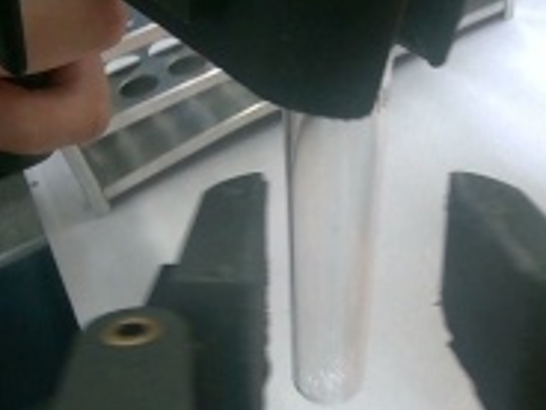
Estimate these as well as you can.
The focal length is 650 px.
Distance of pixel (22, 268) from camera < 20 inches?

yes

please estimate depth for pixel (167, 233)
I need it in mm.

I'd estimate 279 millimetres.

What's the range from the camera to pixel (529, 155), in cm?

26.4 centimetres or so.

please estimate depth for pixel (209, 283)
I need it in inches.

3.1 inches or so.

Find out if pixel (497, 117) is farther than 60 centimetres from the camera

no

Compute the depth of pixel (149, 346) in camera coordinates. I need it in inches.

2.8 inches or so.

